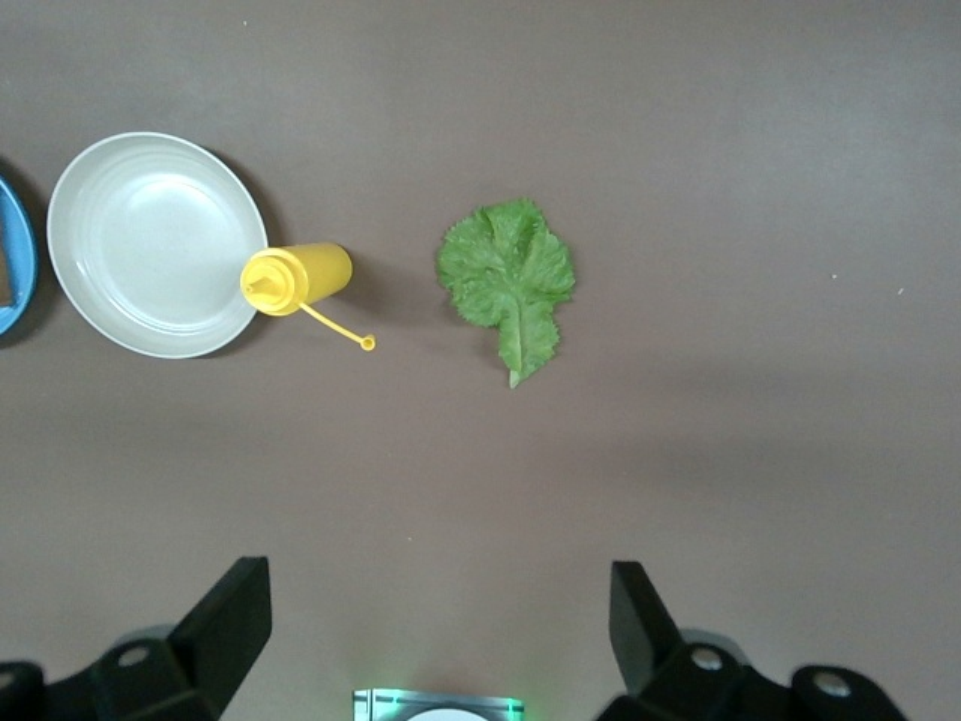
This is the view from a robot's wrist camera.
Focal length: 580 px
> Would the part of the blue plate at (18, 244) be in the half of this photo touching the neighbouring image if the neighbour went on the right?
no
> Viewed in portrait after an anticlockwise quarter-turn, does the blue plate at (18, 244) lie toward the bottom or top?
bottom
